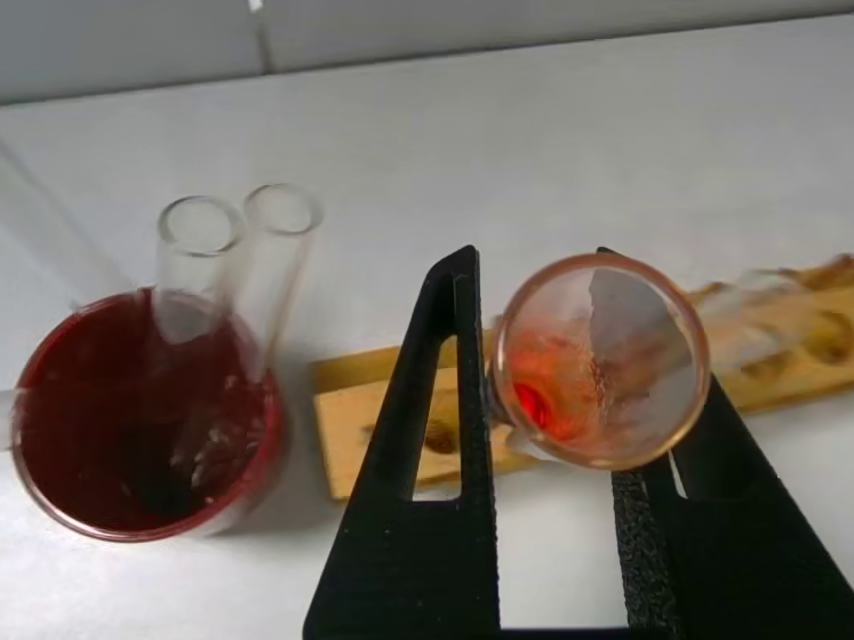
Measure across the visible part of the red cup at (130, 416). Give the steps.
True size ≈ 8.1 cm
Edge pixels: (11, 432), (279, 398)
Size in the image = sqrt((279 - 11)^2 + (432 - 398)^2) = 270 px
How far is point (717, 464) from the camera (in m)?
0.089
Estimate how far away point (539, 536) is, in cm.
32.6
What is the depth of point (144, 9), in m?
0.324
